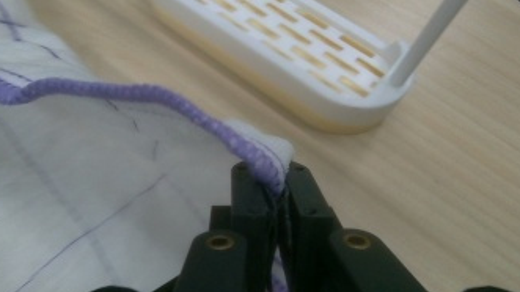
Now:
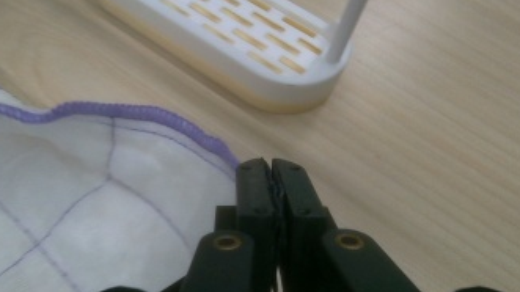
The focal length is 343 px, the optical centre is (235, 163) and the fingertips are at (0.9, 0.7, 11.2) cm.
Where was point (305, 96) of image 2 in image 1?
[366, 119]
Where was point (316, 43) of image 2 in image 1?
[375, 63]
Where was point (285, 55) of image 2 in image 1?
[344, 75]
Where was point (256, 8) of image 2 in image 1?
[314, 25]
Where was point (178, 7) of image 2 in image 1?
[236, 22]
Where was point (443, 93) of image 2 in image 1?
[501, 118]
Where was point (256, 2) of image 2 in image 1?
[314, 19]
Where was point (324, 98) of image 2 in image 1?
[382, 119]
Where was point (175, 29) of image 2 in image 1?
[234, 44]
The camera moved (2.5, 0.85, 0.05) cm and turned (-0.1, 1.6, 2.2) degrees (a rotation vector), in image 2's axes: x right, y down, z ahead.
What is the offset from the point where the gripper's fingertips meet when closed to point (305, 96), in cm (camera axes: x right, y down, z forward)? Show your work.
Match in image 1: (366, 119)
Lens distortion: small
Without the rotation = (366, 119) rotated by (0.1, -1.6, -2.2) degrees = (353, 114)
Disparity in x = 353 - 305 = 48 px
Pixels from centre = 353 - 235 = 118 px
Depth = (focal length × move right - pixels from centre × move ahead) / disparity = (343 × 2.5 - 118 × 0.05) / 48 = (857.5 - 5.9) / 48 = 851.6 / 48 = 17.7 cm
Right of the camera = (x - centre x) × depth / focal length = (305 - 235) × 17.7 / 343 = 3.6 cm
Down from the camera = (y - centre y) × depth / focal length = (96 - 163) × 17.7 / 343 = -3.5 cm
From the fingertips = (right, down, depth) - fingertips = (3.6, -3.5, 17.7) - (0.9, 0.7, 11.2) = (2.7, -4.2, 6.5) cm
Between the fingers? no
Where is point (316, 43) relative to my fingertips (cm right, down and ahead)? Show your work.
Match in image 1: (375, 63)
Lens distortion: small
Without the rotation = (375, 63) rotated by (0.1, -1.6, -2.2) degrees = (360, 58)
Disparity in x = 360 - 316 = 44 px
Pixels from centre = 360 - 235 = 125 px
Depth = (focal length × move right - pixels from centre × move ahead) / disparity = (343 × 2.5 - 125 × 0.05) / 44 = (857.5 - 6.25) / 44 = 851.25 / 44 = 19.3 cm
Right of the camera = (x - centre x) × depth / focal length = (316 - 235) × 19.3 / 343 = 4.6 cm
Down from the camera = (y - centre y) × depth / focal length = (43 - 163) × 19.3 / 343 = -6.8 cm
From the fingertips = (right, down, depth) - fingertips = (4.6, -6.8, 19.3) - (0.9, 0.7, 11.2) = (3.7, -7.5, 8.1) cm
Between the fingers? no
